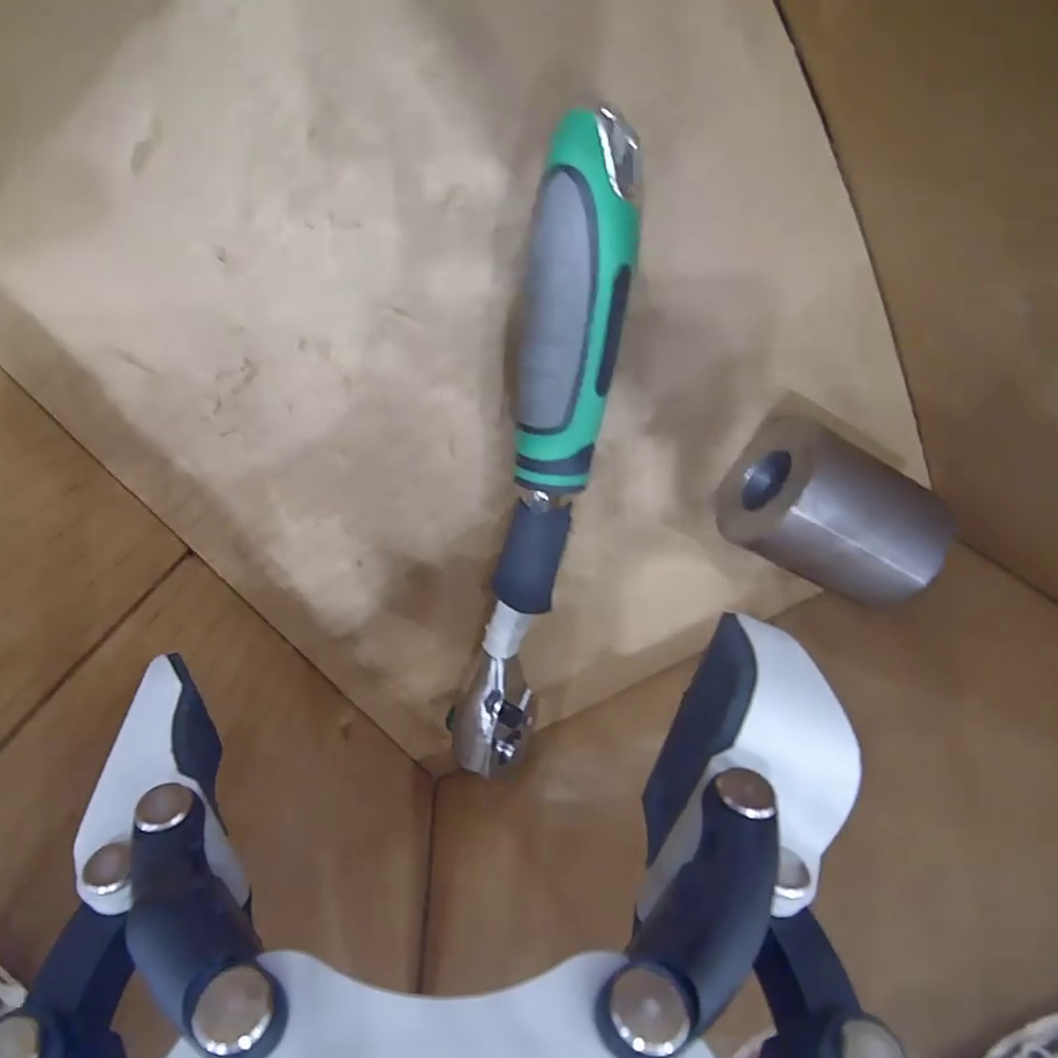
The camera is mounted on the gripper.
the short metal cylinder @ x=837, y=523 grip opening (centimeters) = 3.8
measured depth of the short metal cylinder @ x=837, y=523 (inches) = 5.8
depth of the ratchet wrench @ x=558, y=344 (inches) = 5.4
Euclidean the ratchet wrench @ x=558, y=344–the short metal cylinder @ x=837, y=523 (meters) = 0.091
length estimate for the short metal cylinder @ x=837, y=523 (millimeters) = 65
